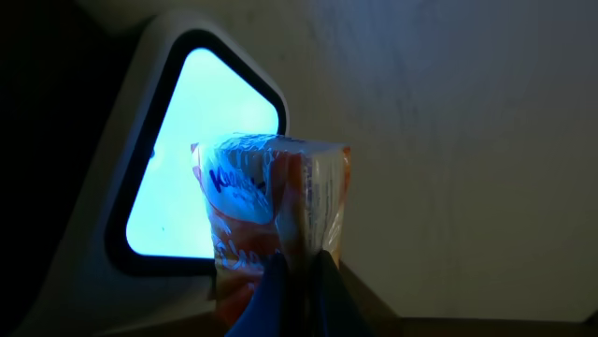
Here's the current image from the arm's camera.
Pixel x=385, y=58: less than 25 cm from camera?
yep
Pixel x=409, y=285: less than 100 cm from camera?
yep
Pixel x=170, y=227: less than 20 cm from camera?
yep
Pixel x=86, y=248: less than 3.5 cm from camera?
nope
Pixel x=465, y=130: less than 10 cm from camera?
nope
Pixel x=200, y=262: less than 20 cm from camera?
yep
